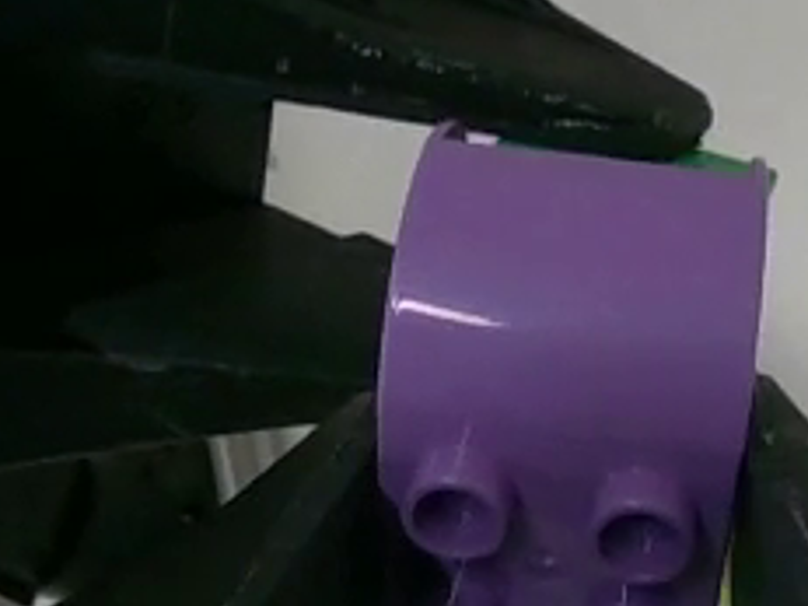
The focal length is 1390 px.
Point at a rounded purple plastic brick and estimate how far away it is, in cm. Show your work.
Pixel: (564, 387)
Opposite edges: (379, 406), (744, 448)
Apparent size = √((744 − 379)² + (448 − 406)²) = 367 px
True size ≈ 3.2 cm
Distance = focal length × true size ÷ apparent size = 1390 × 3.2 ÷ 367 = 12.1 cm
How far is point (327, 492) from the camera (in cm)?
10.8
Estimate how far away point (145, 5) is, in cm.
15.4
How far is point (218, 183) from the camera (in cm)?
21.9
